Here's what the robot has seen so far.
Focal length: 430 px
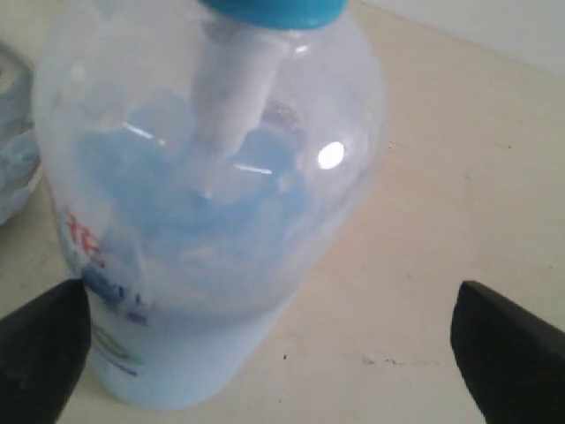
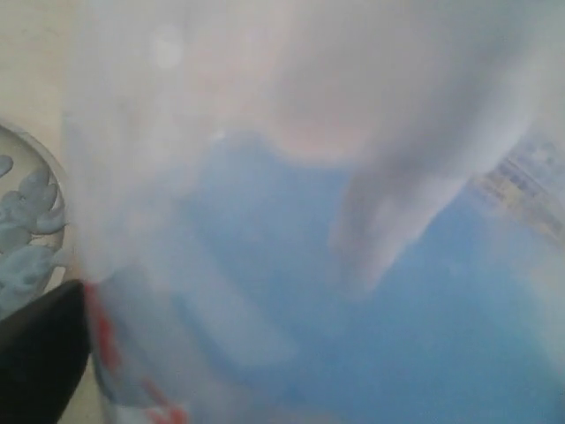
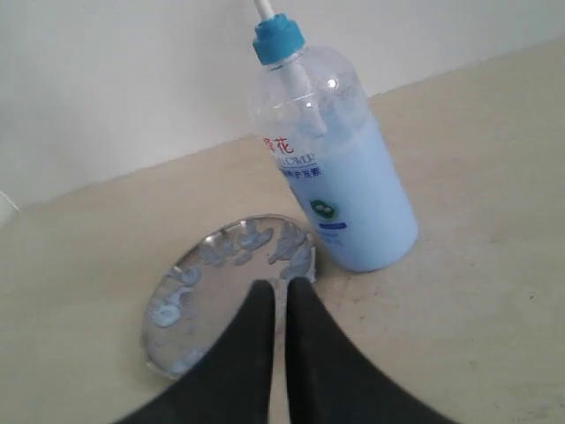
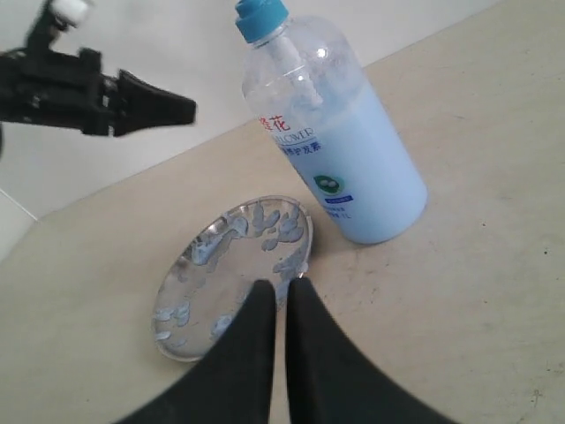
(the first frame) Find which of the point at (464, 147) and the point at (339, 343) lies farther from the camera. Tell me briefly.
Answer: I'd go with the point at (464, 147).
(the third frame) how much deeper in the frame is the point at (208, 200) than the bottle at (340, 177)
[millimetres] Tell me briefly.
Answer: Roughly 316 millimeters.
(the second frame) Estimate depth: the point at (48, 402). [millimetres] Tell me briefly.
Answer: Its depth is about 93 millimeters.
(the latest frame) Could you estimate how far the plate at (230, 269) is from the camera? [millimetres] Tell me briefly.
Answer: Close to 472 millimeters.
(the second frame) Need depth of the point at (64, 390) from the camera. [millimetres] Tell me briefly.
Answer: Roughly 100 millimeters.
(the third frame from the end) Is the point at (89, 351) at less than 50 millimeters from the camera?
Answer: No.
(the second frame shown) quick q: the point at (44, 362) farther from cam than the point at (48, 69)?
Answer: No.
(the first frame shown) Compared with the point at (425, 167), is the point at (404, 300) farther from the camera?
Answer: No.
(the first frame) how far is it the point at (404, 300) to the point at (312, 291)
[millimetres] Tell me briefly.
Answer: About 63 millimeters apart.
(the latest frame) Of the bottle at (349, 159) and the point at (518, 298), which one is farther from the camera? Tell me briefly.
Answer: That would be the bottle at (349, 159).
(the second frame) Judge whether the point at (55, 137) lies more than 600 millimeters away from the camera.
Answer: No.
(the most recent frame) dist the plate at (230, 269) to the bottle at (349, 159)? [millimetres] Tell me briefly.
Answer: My estimate is 210 millimeters.
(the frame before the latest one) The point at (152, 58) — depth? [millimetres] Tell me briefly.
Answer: It's about 712 millimeters away.
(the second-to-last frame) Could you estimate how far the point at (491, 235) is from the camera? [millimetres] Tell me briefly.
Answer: About 351 millimeters.
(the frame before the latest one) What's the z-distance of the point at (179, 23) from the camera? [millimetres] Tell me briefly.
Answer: 663 millimeters or so.
